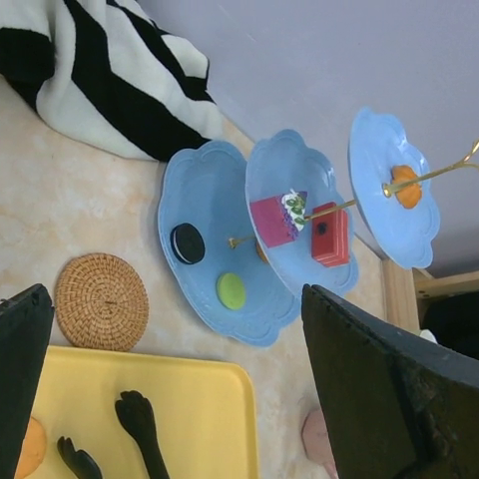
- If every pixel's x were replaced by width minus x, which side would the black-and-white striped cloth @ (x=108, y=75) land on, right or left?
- right
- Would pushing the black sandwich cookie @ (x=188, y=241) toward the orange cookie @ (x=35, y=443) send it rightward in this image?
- no
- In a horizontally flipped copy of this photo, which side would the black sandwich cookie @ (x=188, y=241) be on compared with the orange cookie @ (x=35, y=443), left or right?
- left
